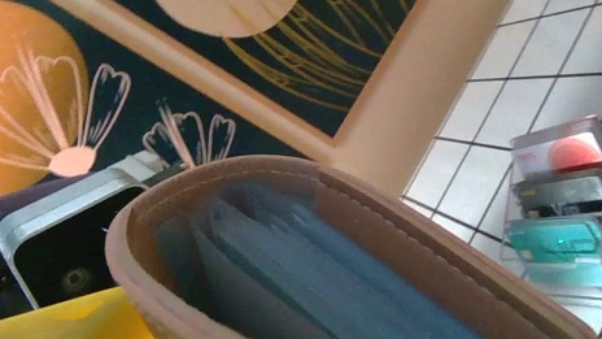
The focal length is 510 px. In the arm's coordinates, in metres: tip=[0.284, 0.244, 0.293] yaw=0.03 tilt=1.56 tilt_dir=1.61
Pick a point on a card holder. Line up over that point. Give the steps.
Card holder: at (387, 322)
Where the gripper would land: (384, 309)
Error right in the picture ≈ 0.012 m
Error up in the picture ≈ -0.015 m
Picture right, in the arm's axes = (cos(yaw), sin(yaw)) = (cos(0.03), sin(0.03)) = (1.000, 0.030)
Picture up, in the arm's axes = (-sin(yaw), cos(yaw)) = (-0.030, 1.000)
Move = error right × picture right + error up × picture up = 0.012 × (1.000, 0.030) + (-0.015) × (-0.030, 1.000) = (0.012, -0.015) m
New position = tip + move = (0.284, 0.244) + (0.012, -0.015) = (0.296, 0.229) m
Length of the move = √(0.012² + (-0.015)²) = 0.019 m
Lined up already (within 0.02 m)? 0.019 < 0.02, so yes
